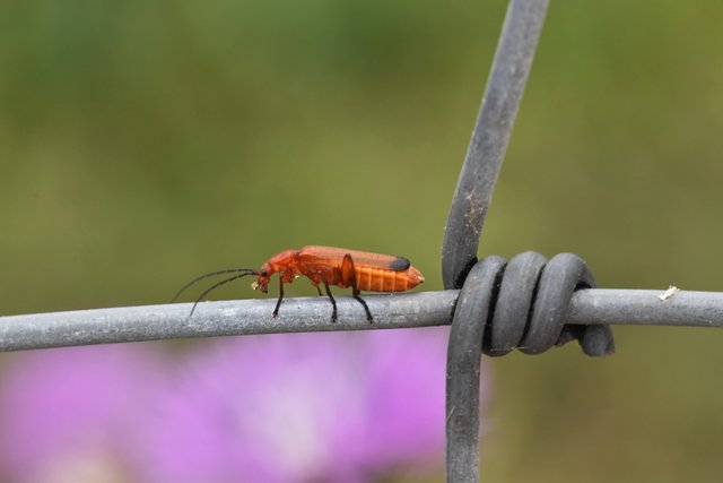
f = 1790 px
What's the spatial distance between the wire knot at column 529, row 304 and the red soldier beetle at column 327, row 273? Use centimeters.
2.0
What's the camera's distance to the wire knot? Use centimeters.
10.9
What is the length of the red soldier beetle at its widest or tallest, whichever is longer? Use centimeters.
1.7
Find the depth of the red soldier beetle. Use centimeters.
12.4
